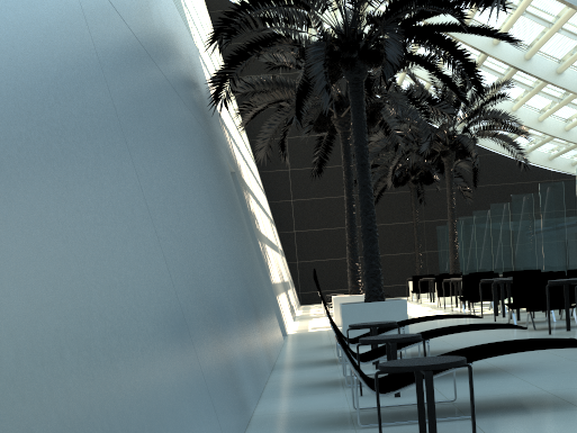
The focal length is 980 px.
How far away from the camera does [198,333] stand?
251 inches

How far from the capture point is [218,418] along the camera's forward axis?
5982mm

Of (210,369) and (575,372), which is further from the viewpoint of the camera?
(575,372)

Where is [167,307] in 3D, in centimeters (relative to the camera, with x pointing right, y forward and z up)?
(-67, 546, -50)

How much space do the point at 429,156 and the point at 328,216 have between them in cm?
1166

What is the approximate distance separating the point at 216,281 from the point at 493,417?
2.96 metres

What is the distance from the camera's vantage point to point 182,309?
603cm

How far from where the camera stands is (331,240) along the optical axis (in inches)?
1575

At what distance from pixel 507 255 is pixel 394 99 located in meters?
8.09

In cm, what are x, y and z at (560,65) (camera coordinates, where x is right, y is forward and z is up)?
(735, 2705, 401)

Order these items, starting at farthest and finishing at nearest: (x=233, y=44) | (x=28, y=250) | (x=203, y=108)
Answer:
(x=233, y=44), (x=203, y=108), (x=28, y=250)

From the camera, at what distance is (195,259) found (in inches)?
300

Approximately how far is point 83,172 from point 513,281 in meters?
13.0

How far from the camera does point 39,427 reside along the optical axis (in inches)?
103

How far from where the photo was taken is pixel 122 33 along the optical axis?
7784 millimetres

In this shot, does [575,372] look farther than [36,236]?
Yes

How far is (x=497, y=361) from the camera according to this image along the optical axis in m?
10.7

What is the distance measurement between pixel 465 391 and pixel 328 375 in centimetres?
272

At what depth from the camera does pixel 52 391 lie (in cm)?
284

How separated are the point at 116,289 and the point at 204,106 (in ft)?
38.6

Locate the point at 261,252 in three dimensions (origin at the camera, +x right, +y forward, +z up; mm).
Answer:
(-524, 19511, -724)

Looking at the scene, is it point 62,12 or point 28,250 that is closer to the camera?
point 28,250

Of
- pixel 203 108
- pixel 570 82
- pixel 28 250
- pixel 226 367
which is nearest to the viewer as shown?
pixel 28 250
